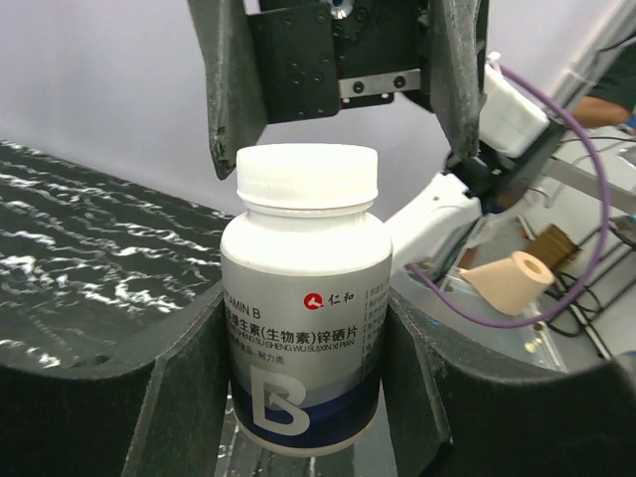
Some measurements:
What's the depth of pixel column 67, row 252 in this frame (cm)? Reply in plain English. Close to 57 centimeters.
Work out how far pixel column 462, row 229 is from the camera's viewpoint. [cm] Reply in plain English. About 77 centimeters.
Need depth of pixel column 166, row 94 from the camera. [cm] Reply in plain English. It's roughly 67 centimeters from the lens.
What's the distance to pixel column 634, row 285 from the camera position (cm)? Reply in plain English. About 221 centimeters from the camera.
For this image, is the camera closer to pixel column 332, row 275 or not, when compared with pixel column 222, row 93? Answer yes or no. Yes.
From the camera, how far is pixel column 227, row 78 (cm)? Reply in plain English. Its depth is about 13 centimeters.
